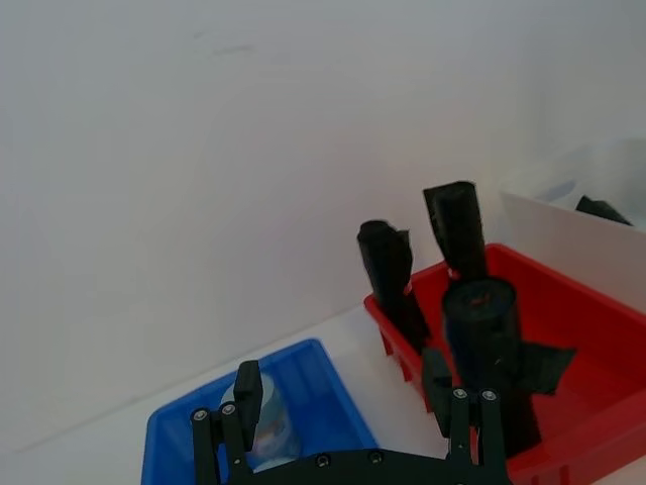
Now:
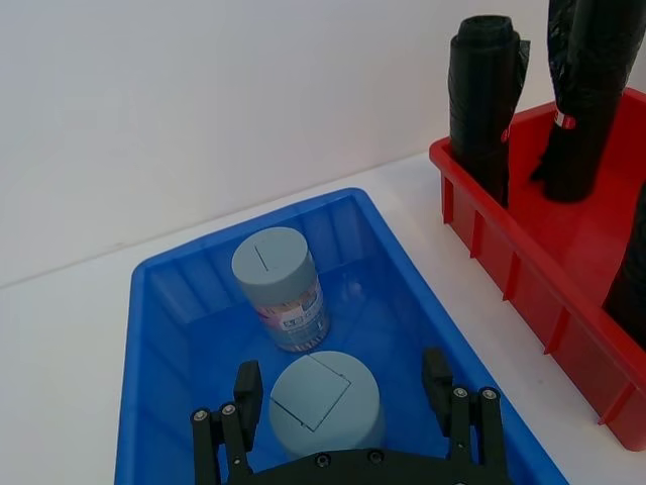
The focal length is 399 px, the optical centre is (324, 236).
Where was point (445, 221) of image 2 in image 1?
[388, 354]
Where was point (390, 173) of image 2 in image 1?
[348, 319]
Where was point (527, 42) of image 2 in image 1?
[406, 231]
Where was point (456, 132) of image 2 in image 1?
[375, 291]
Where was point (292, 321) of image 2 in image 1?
[267, 447]
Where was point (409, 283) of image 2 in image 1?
[344, 406]
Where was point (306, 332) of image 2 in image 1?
[279, 456]
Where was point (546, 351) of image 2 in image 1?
hidden
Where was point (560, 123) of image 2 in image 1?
[451, 275]
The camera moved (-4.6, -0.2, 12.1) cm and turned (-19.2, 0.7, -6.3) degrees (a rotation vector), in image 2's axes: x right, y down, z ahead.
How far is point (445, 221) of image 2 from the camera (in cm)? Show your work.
Same point in image 1: (388, 354)
Lens distortion: small
With the camera's turn undone = (388, 354) rotated by (19.2, -0.7, 6.3) degrees = (375, 223)
Shift in x = 375 - 445 = -70 px
Pixels from centre = 375 - 324 = 51 px
Depth = (focal length * move right - pixels from centre * move ahead) / shift = (399 * (-4.6) - 51 * 12.1) / (-70) = (-1835.4 - 617.1) / (-70) = -2452.5 / (-70) = 35.0 cm
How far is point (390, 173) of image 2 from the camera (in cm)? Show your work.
Same point in image 1: (348, 319)
Lens distortion: small
With the camera's turn undone = (348, 319) rotated by (19.2, -0.7, 6.3) degrees = (341, 186)
Shift in x = 341 - 390 = -49 px
Pixels from centre = 341 - 324 = 17 px
Depth = (focal length * move right - pixels from centre * move ahead) / shift = (399 * (-4.6) - 17 * 12.1) / (-49) = (-1835.4 - 205.7) / (-49) = -2041.1 / (-49) = 41.7 cm
